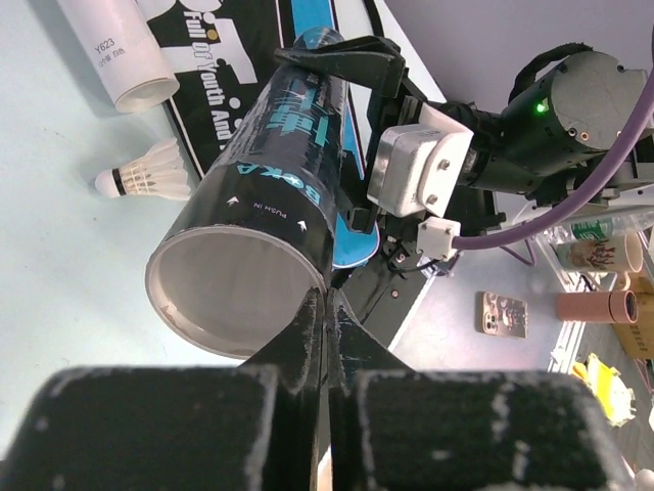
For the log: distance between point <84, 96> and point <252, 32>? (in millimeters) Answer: 210
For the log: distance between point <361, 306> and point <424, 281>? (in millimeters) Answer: 137
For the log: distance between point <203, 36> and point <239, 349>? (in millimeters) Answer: 424
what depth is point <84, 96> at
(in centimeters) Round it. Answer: 39
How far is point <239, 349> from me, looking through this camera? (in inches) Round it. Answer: 6
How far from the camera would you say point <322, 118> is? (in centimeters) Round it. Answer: 21
